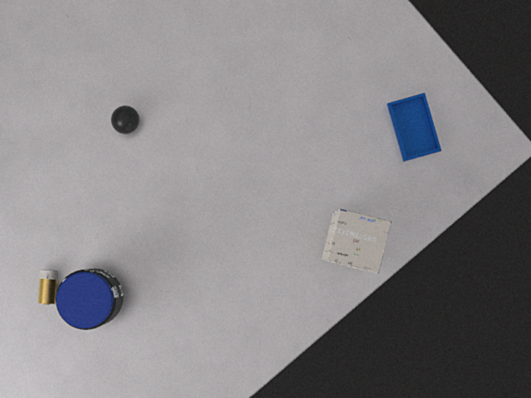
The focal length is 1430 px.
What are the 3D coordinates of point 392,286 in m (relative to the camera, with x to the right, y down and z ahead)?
(0.256, 0.177, 2.893)

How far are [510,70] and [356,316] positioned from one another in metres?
0.591

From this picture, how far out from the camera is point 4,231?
2136mm

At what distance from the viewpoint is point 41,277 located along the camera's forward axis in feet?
6.924

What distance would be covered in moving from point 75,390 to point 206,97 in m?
0.479

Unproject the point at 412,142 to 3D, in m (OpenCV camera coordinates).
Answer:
(0.220, -0.085, 2.140)

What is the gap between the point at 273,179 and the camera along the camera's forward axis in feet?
7.021

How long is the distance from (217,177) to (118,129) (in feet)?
0.539

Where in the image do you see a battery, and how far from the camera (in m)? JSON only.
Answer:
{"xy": [47, 287], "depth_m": 2.107}

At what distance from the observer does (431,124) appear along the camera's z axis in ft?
6.981

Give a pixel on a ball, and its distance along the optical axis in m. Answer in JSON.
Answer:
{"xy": [125, 119], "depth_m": 2.100}

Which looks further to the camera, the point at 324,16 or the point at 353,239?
the point at 324,16

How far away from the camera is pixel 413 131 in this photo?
2.140 meters

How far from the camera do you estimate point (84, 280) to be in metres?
2.003

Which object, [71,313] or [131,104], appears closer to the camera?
[71,313]

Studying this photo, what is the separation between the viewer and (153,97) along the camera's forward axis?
7.034 feet

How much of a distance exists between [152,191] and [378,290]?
87.5 cm

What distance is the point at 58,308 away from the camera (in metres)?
2.002

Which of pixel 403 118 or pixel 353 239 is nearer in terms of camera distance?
pixel 353 239
